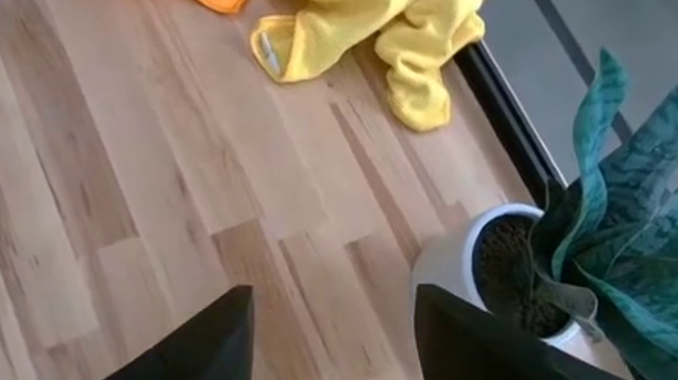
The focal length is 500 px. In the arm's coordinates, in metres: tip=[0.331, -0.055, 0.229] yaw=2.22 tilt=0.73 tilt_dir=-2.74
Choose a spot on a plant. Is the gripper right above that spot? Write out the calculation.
Plant: pixel (672, 267)
Where the gripper would land: (233, 365)
Gap right in the image ≈ 0.220 m
Gap up in the image ≈ 0.045 m
Image right, in the arm's axes = (cos(yaw), sin(yaw)) = (cos(2.22), sin(2.22)) = (-0.605, 0.797)
Image up, in the arm's axes = (-sin(yaw), cos(yaw)) = (-0.797, -0.605)
Move = gap right · image right + gap up · image up = 0.220 · (-0.605, 0.797) + 0.045 · (-0.797, -0.605) = (-0.169, 0.148) m
Target = tip + move = (0.331, -0.055) + (-0.169, 0.148) = (0.162, 0.093) m
Length of the move = √((-0.169)² + 0.148²) = 0.225 m
Lined up (within 0.02 m)? 0.225 ≥ 0.02, so no
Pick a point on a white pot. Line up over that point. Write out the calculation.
White pot: pixel (445, 263)
Where the gripper would land: (233, 365)
Gap right in the image ≈ 0.139 m
Gap up in the image ≈ 0.068 m
Image right, in the arm's axes = (cos(yaw), sin(yaw)) = (cos(2.22), sin(2.22)) = (-0.605, 0.797)
Image up, in the arm's axes = (-sin(yaw), cos(yaw)) = (-0.797, -0.605)
Move = gap right · image right + gap up · image up = 0.139 · (-0.605, 0.797) + 0.068 · (-0.797, -0.605) = (-0.138, 0.070) m
Target = tip + move = (0.331, -0.055) + (-0.138, 0.070) = (0.193, 0.015) m
Length of the move = √((-0.138)² + 0.070²) = 0.155 m
Lined up to begin with (within 0.02 m)? 0.155 ≥ 0.02, so no
